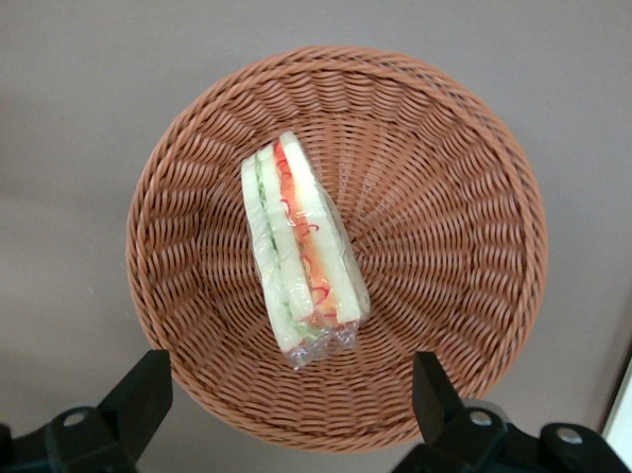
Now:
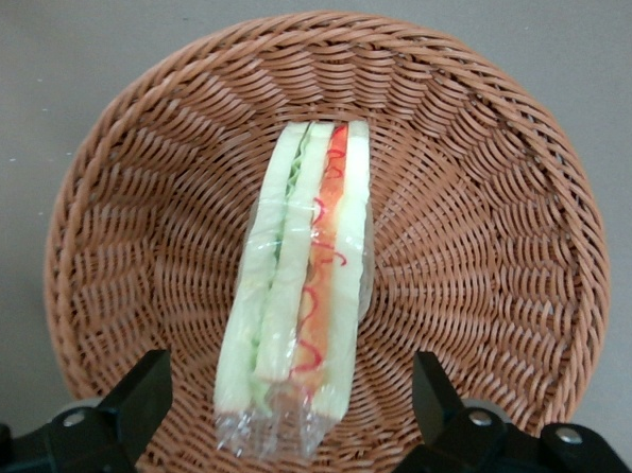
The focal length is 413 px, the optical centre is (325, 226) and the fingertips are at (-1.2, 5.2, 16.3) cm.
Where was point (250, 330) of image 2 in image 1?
[279, 299]
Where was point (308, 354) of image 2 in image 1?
[319, 292]
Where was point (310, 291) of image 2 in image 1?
[304, 257]
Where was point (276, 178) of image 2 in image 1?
[251, 202]
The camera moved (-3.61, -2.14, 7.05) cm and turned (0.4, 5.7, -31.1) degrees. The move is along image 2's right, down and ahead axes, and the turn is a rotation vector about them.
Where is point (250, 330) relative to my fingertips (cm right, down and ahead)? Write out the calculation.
Same point in image 1: (279, 299)
Lens distortion: small
Corrected for the turn = (279, 299) rotated by (-0.4, -5.7, 31.1) degrees = (206, 257)
Parallax in y = 257 - 330 = -73 px
Pixels from centre = 257 - 226 = 31 px
Depth = (focal length · move down - pixels from centre · move ahead) / parallax = (413 · (-2.14) - 31 · 7.05) / (-73) = (-883.82 - 218.55) / (-73) = -1102.37 / (-73) = 15.1 cm
Right of the camera = (x - centre x) · depth / focal length = (250 - 325) · 15.1 / 413 = -2.7 cm
Down from the camera = (y - centre y) · depth / focal length = (330 - 226) · 15.1 / 413 = 3.8 cm
Offset = (right, down, depth) - fingertips = (-2.7, 3.8, 15.1) - (-1.2, 5.2, 16.3) = (-1.5, -1.4, -1.2) cm
Between the fingers? maybe
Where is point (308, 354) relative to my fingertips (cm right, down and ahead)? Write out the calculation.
Same point in image 1: (319, 292)
Lens distortion: small
Corrected for the turn = (319, 292) rotated by (-0.4, -5.7, 31.1) degrees = (245, 272)
Parallax in y = 272 - 354 = -82 px
Pixels from centre = 272 - 226 = 46 px
Depth = (focal length · move down - pixels from centre · move ahead) / parallax = (413 · (-2.14) - 46 · 7.05) / (-82) = (-883.82 - 324.3) / (-82) = -1208.12 / (-82) = 14.7 cm
Right of the camera = (x - centre x) · depth / focal length = (308 - 325) · 14.7 / 413 = -0.6 cm
Down from the camera = (y - centre y) · depth / focal length = (354 - 226) · 14.7 / 413 = 4.6 cm
Offset = (right, down, depth) - fingertips = (-0.6, 4.6, 14.7) - (-1.2, 5.2, 16.3) = (0.6, -0.6, -1.6) cm
Between the fingers? yes
